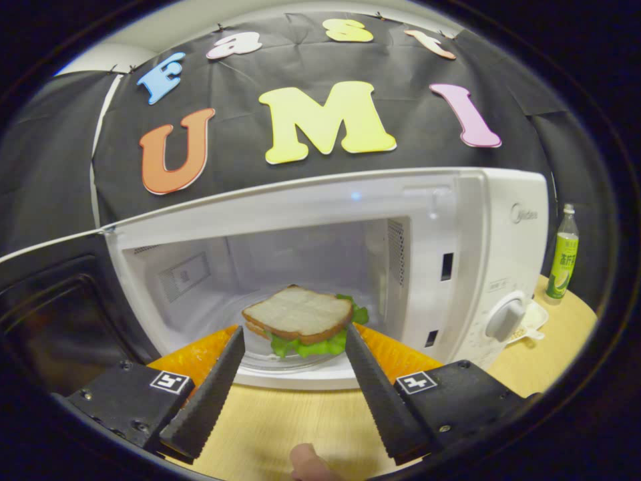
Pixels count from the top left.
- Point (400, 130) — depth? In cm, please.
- About 46.9 cm.
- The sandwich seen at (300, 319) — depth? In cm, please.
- About 25.5 cm.
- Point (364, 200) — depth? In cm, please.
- About 13.7 cm.
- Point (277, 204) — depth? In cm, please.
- About 13.9 cm.
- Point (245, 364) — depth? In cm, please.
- About 21.7 cm.
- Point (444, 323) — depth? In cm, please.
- About 15.5 cm.
